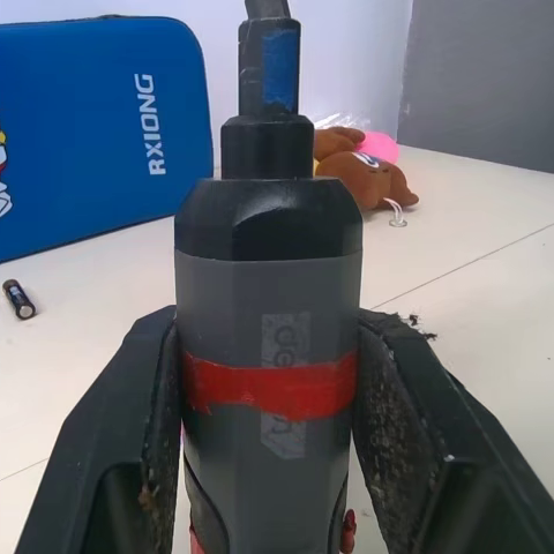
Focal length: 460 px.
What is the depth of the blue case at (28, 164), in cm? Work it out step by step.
Actual size: about 18.3 cm
Opposite edges: (19, 25), (34, 252)
Size in the image = sqrt((34 - 19)^2 + (252 - 25)^2) = 227 px
Depth = focal length * actual size / size in the image = 460 * 18.3 / 227 = 37.1 cm
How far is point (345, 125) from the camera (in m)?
0.698
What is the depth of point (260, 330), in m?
0.074
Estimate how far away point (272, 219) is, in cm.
7.1
